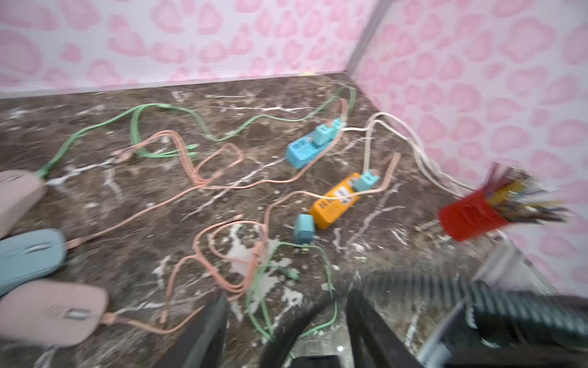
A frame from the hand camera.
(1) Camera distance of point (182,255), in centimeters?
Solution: 32.9 centimeters
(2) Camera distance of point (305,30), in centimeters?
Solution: 62.7 centimeters
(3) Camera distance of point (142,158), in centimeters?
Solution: 39.0 centimeters
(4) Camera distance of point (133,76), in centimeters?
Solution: 48.4 centimeters
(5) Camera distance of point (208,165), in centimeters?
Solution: 42.2 centimeters
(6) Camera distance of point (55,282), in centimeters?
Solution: 25.2 centimeters
